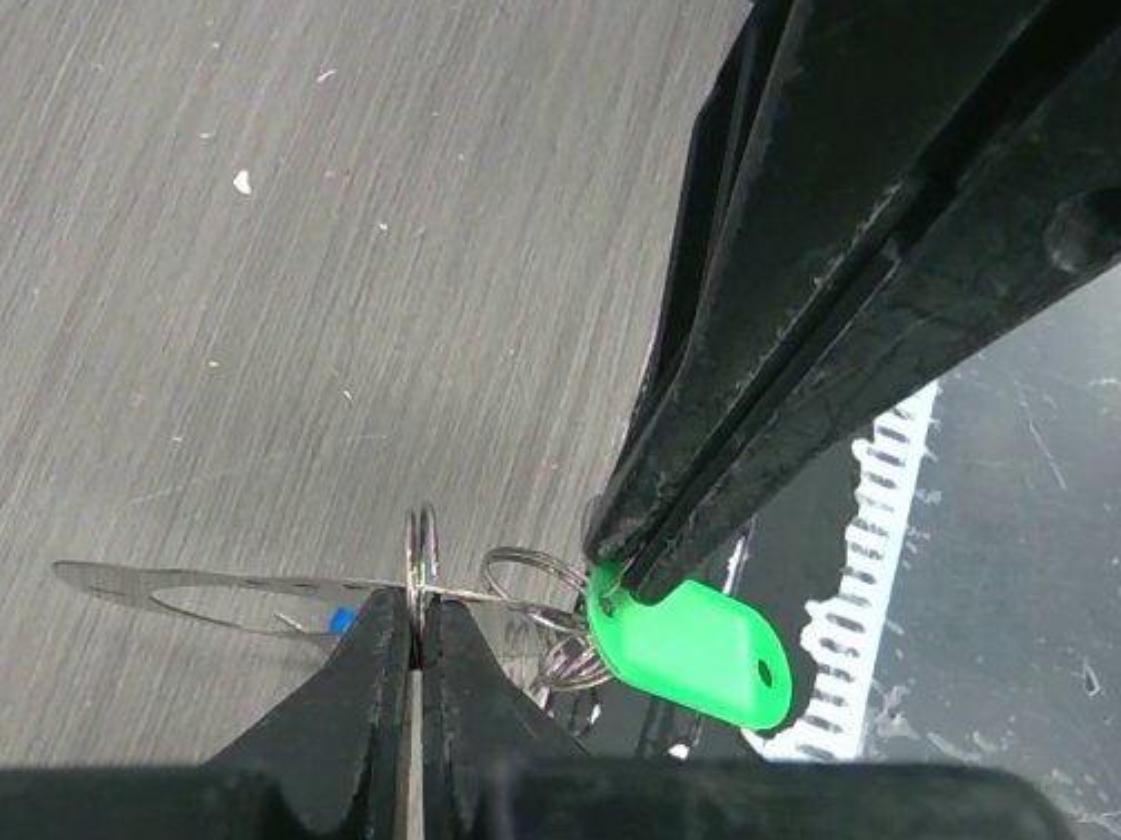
What's the green key's width (centimeters)? Answer: 2.0 cm.
what depth is the green key at
Answer in centimeters. Answer: 15.1 cm.
